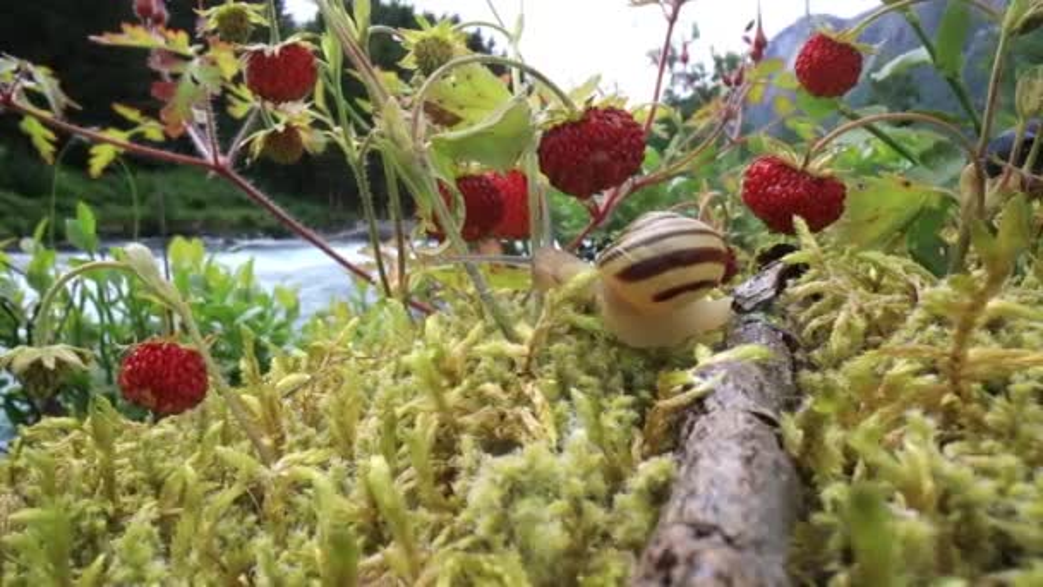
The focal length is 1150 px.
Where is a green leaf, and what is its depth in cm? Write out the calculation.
Position in the image: (882, 210)
Edges: (836, 234), (930, 186)
Size in pixels = sqrt((930 - 836)**2 + (234 - 186)**2) = 106 px
Actual size ~ 1.7 cm
Depth = focal length * actual size / size in pixels = 1150 * 1.7 / 106 = 18.4 cm
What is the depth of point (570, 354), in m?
0.161
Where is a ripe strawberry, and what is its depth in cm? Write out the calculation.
Position in the image: (592, 151)
Edges: (542, 170), (644, 133)
Size in pixels = sqrt((644 - 542)**2 + (170 - 133)**2) = 109 px
Actual size ~ 1.5 cm
Depth = focal length * actual size / size in pixels = 1150 * 1.5 / 109 = 15.8 cm
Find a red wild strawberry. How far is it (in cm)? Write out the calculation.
Position in the image: (791, 194)
Edges: (743, 182), (843, 208)
Size in pixels = sqrt((843 - 743)**2 + (208 - 182)**2) = 103 px
Actual size ~ 1.7 cm
Depth = focal length * actual size / size in pixels = 1150 * 1.7 / 103 = 19.0 cm
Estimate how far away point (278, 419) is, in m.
0.163
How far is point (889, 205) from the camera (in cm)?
18.5
